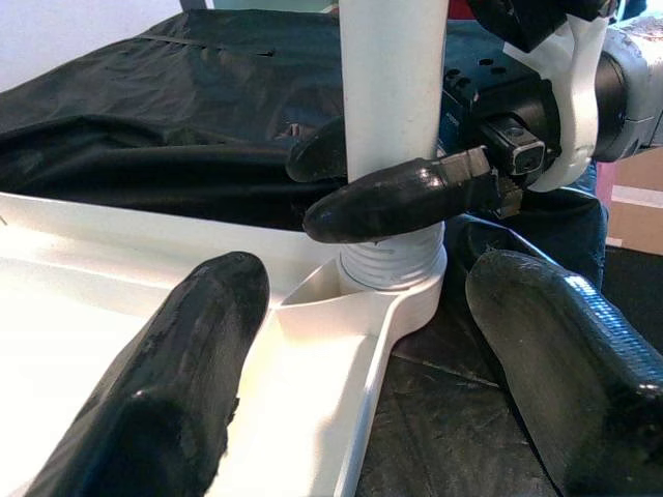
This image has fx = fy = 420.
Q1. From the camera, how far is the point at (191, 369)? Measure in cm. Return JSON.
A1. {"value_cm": 6.1}

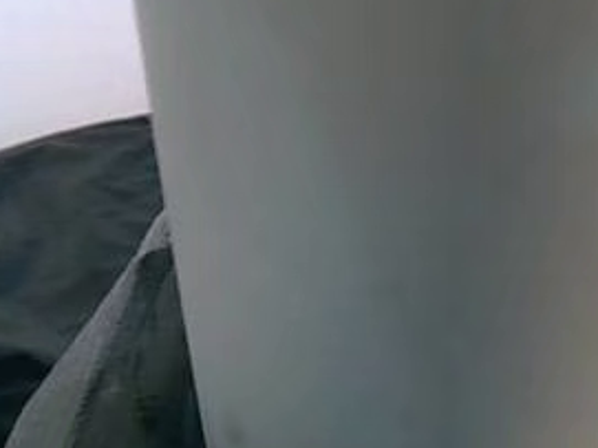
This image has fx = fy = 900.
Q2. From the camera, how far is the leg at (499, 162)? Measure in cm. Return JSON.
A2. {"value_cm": 5.3}

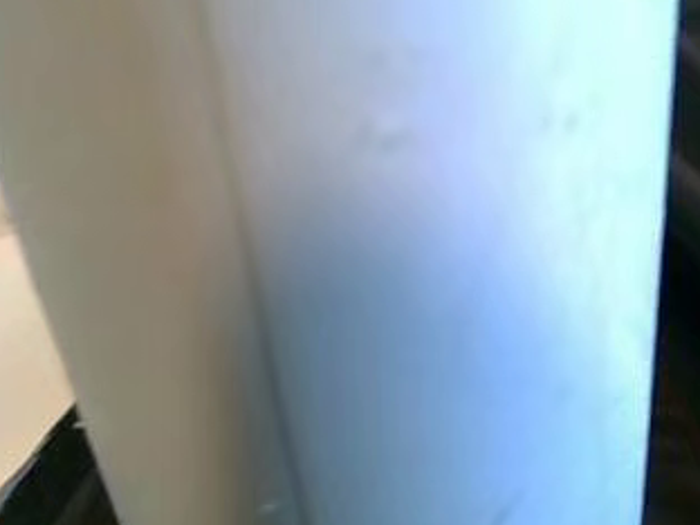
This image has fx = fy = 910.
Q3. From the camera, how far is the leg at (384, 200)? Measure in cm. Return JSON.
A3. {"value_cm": 4.9}

